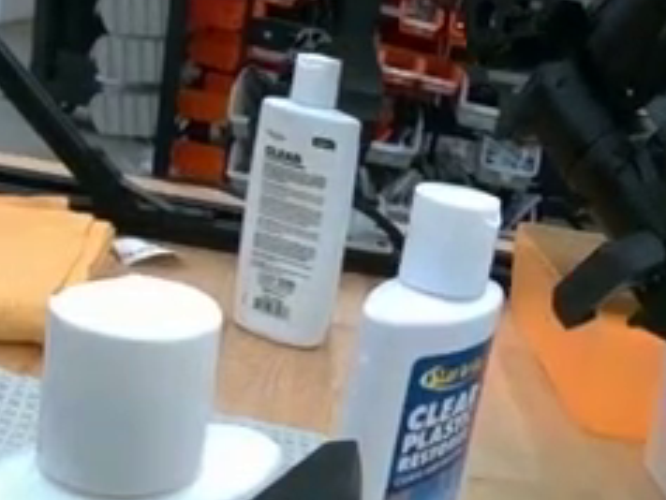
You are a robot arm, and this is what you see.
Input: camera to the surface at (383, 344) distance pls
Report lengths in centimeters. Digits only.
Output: 25.4
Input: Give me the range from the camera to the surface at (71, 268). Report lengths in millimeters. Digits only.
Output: 578
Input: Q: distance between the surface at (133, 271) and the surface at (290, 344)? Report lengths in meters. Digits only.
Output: 0.147
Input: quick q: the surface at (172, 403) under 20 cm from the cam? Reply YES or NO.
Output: YES
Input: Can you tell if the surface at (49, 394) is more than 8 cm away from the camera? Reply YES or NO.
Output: YES
